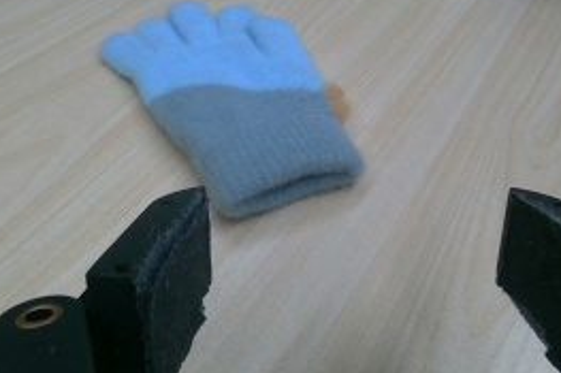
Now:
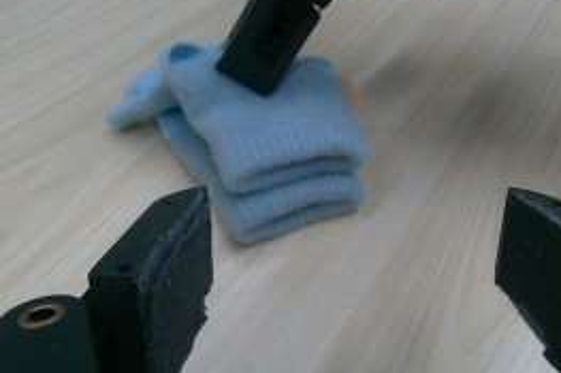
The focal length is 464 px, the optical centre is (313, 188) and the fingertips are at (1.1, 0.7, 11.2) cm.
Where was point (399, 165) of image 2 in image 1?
[399, 135]
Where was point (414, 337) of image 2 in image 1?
[418, 321]
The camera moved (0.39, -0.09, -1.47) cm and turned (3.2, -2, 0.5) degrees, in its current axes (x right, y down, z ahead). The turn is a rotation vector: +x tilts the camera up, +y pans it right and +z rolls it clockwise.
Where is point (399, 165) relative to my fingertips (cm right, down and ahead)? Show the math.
In image 1: (399, 135)
Lens distortion: small
With the camera's turn undone = (399, 135) rotated by (-3.2, 2, -0.5) degrees = (415, 160)
Disparity in x = 415 - 399 = 16 px
Pixels from centre = 415 - 313 = 102 px
Depth = (focal length * move right - pixels from centre * move ahead) / disparity = (464 * 0.39 - 102 * (-1.47)) / 16 = (180.96 - (-149.94)) / 16 = 330.9 / 16 = 20.7 cm
Right of the camera = (x - centre x) * depth / focal length = (399 - 313) * 20.7 / 464 = 3.8 cm
Down from the camera = (y - centre y) * depth / focal length = (165 - 188) * 20.7 / 464 = -1.0 cm
From the fingertips = (right, down, depth) - fingertips = (3.8, -1.0, 20.7) - (1.1, 0.7, 11.2) = (2.7, -1.7, 9.5) cm
Between the fingers? no
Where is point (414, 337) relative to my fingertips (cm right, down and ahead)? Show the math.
In image 1: (418, 321)
Lens distortion: small
With the camera's turn undone = (418, 321) rotated by (-3.2, 2, -0.5) degrees = (439, 350)
Disparity in x = 439 - 414 = 25 px
Pixels from centre = 439 - 313 = 126 px
Depth = (focal length * move right - pixels from centre * move ahead) / disparity = (464 * 0.39 - 126 * (-1.47)) / 25 = (180.96 - (-185.22)) / 25 = 366.18 / 25 = 14.6 cm
Right of the camera = (x - centre x) * depth / focal length = (414 - 313) * 14.6 / 464 = 3.2 cm
Down from the camera = (y - centre y) * depth / focal length = (337 - 188) * 14.6 / 464 = 4.7 cm
From the fingertips = (right, down, depth) - fingertips = (3.2, 4.7, 14.6) - (1.1, 0.7, 11.2) = (2.1, 4.0, 3.4) cm
Between the fingers? no
